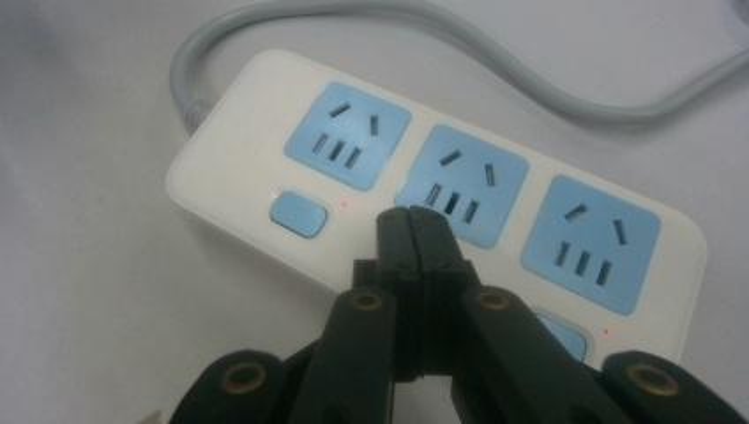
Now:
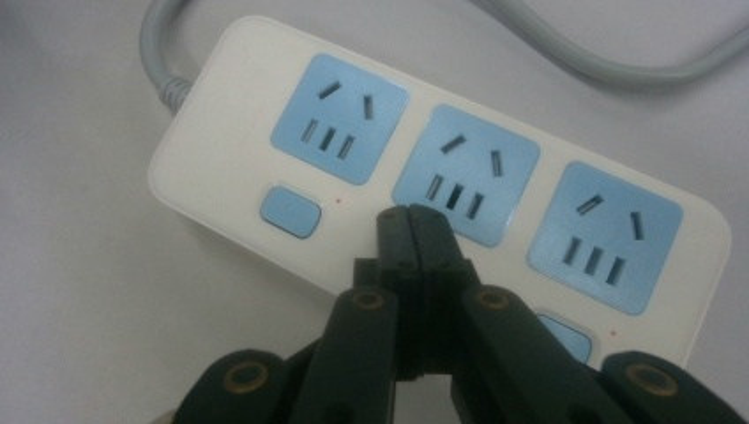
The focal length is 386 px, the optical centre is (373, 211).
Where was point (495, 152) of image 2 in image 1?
[488, 166]
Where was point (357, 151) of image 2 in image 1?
[363, 161]
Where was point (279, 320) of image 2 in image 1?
[277, 331]
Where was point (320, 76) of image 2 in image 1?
[332, 99]
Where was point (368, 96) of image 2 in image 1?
[374, 116]
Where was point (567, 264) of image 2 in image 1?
[559, 266]
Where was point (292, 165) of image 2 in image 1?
[302, 172]
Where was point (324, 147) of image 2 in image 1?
[333, 158]
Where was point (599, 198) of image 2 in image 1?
[584, 207]
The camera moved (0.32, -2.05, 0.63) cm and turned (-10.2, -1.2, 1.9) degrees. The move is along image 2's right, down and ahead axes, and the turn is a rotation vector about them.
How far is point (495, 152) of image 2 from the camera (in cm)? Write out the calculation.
Match in image 1: (488, 166)
Lens distortion: small
With the camera's turn undone = (488, 166) rotated by (10.2, 1.2, -1.9) degrees = (499, 89)
Shift in y = 89 - 152 = -63 px
Pixels from centre = 89 - 211 = -122 px
Depth = (focal length × move down - pixels from centre × move ahead) / shift = (386 × (-2.05) - (-122) × 0.63) / (-63) = (-791.3 - (-76.86)) / (-63) = -714.44 / (-63) = 11.3 cm
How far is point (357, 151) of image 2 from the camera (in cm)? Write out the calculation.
Match in image 1: (363, 161)
Lens distortion: small
With the camera's turn undone = (363, 161) rotated by (10.2, 1.2, -1.9) degrees = (368, 89)
Shift in y = 89 - 151 = -62 px
Pixels from centre = 89 - 211 = -122 px
Depth = (focal length × move down - pixels from centre × move ahead) / shift = (386 × (-2.05) - (-122) × 0.63) / (-62) = (-791.3 - (-76.86)) / (-62) = -714.44 / (-62) = 11.5 cm
